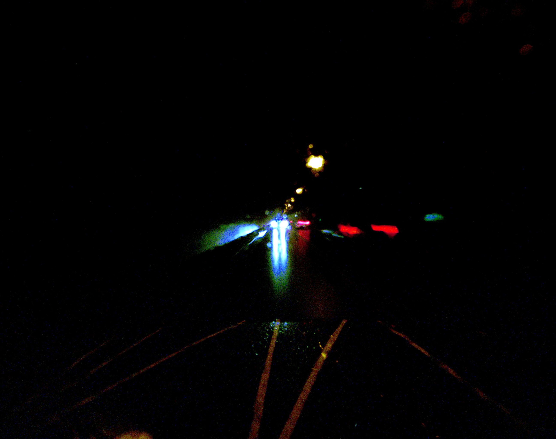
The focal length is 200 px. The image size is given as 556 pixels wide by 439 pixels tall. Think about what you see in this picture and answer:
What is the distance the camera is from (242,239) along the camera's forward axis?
51.7ft

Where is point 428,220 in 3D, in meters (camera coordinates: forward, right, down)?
(9.15, 7.02, -0.07)

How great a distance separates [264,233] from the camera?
24.8m

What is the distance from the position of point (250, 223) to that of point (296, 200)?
53.4 feet

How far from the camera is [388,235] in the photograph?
6.21 metres

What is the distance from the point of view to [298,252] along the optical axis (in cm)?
964

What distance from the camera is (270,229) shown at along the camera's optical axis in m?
33.2

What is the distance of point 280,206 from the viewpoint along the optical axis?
171 feet

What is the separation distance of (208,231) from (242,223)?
330 inches

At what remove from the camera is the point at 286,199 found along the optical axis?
34.7m

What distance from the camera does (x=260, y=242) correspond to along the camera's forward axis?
14472mm

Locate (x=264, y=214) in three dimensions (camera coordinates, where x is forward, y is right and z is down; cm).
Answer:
(4190, -315, -165)

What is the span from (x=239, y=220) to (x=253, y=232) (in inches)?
259

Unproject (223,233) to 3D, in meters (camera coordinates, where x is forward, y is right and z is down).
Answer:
(11.53, -3.29, 0.71)

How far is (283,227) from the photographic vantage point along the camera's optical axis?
37664mm
